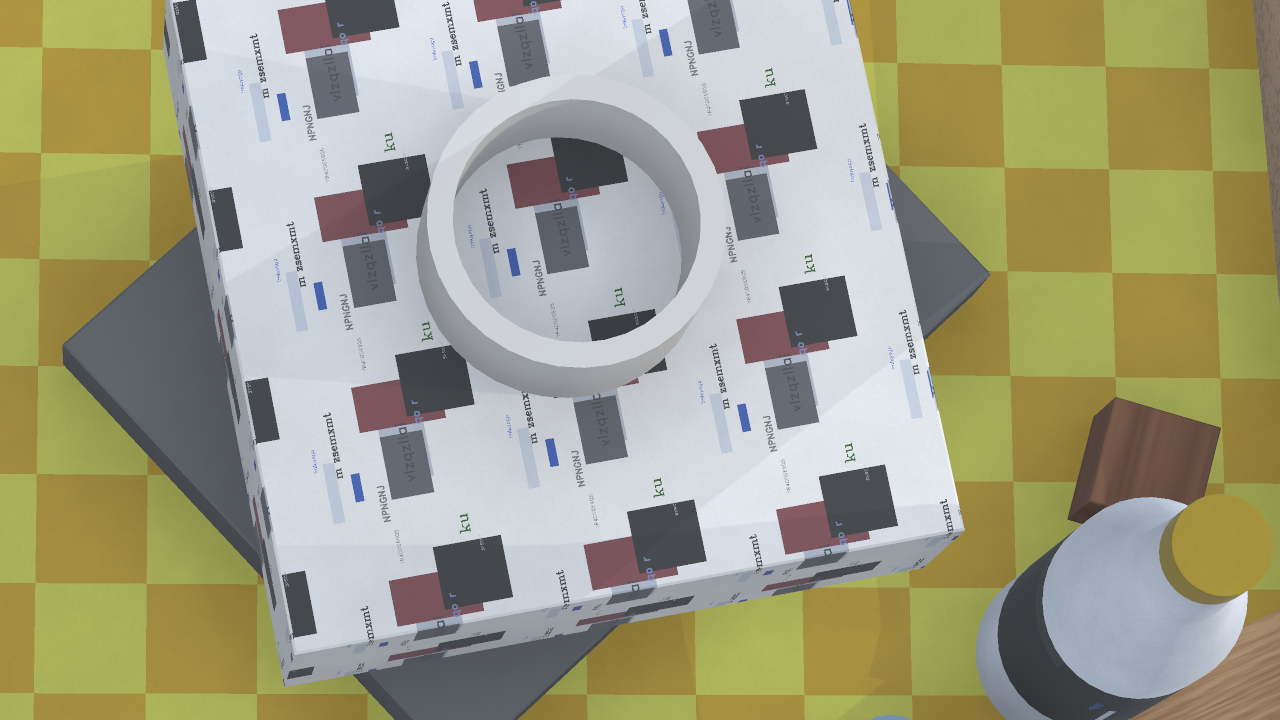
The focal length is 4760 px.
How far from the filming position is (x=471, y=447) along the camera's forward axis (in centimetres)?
148.0

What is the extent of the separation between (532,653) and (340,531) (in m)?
0.106

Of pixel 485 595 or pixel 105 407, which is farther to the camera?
pixel 105 407

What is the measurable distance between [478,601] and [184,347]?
0.499ft

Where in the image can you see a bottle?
(1123, 609)

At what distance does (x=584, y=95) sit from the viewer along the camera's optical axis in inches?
57.33

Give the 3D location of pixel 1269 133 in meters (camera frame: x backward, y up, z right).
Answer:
(-1.641, 0.078, 0.217)

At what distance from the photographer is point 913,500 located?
149.2cm

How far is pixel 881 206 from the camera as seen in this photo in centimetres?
151.0

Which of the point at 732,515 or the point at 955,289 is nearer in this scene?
the point at 732,515

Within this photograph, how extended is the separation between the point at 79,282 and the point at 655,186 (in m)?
0.213

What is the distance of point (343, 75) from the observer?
1498 millimetres

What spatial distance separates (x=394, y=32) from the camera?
150.3 centimetres

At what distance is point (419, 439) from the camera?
4.850 ft

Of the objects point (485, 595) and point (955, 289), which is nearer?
point (485, 595)

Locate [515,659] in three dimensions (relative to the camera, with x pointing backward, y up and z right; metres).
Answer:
(-1.547, -0.097, -0.040)

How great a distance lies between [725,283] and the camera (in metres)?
1.499

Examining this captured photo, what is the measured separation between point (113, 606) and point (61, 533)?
0.030 meters
